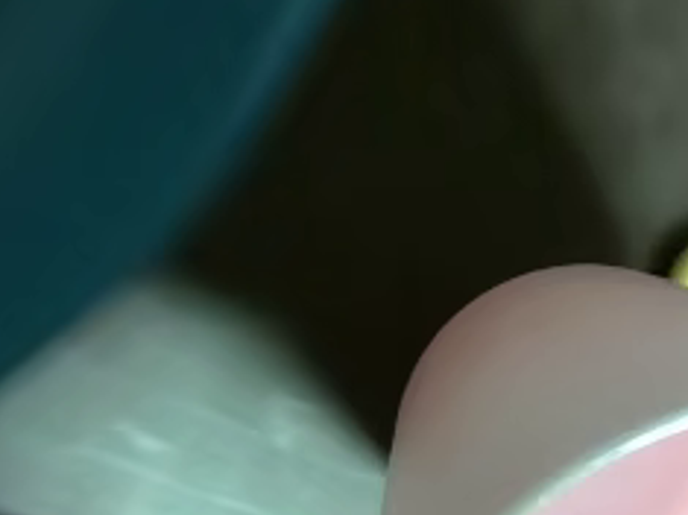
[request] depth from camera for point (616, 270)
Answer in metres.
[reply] 0.163 metres.
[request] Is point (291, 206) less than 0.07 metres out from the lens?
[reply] Nope.
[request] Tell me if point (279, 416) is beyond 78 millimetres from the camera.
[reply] Yep.
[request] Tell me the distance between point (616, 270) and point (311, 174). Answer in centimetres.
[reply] 5.6 centimetres.
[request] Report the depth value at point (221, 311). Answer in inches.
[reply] 5.9 inches.
